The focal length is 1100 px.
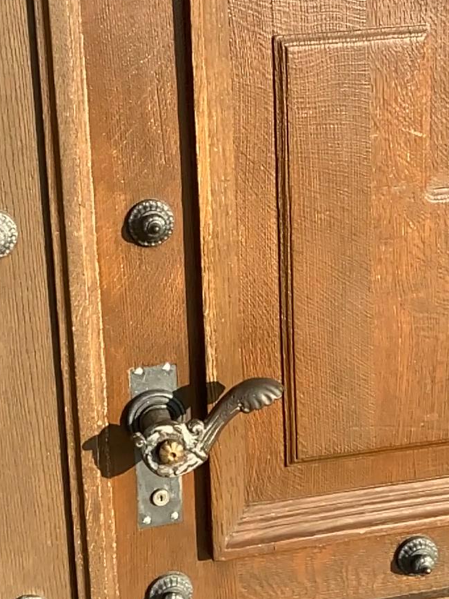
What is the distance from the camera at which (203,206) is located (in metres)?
1.39

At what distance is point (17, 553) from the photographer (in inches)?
57.9

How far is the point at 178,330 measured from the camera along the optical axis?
1433 mm

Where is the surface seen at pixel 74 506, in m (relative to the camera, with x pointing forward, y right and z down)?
(1.46, -0.20, 0.27)

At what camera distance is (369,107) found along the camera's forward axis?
4.61 feet

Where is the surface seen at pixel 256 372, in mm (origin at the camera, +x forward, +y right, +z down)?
(1491, 42, 96)

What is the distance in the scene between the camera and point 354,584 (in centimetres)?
161

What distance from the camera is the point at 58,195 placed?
4.37 ft

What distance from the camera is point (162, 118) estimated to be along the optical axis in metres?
1.34

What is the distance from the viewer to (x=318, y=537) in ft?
5.15

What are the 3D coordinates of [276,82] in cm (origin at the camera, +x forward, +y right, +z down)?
(137, 7, -27)

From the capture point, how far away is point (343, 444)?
5.07 ft
